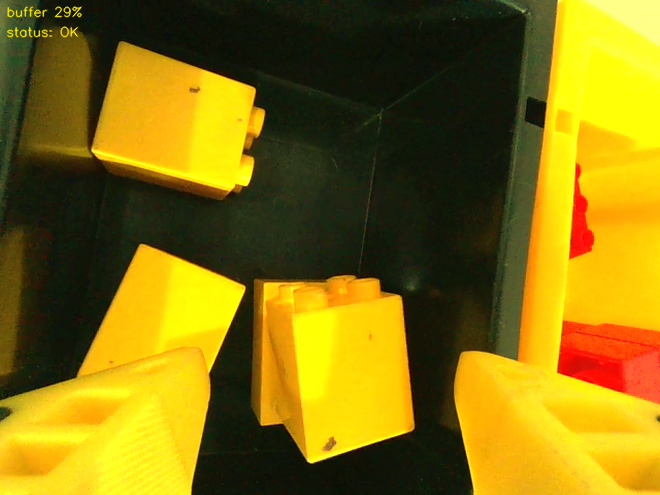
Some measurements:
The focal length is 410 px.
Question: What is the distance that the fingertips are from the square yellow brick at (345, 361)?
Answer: around 0.011 m

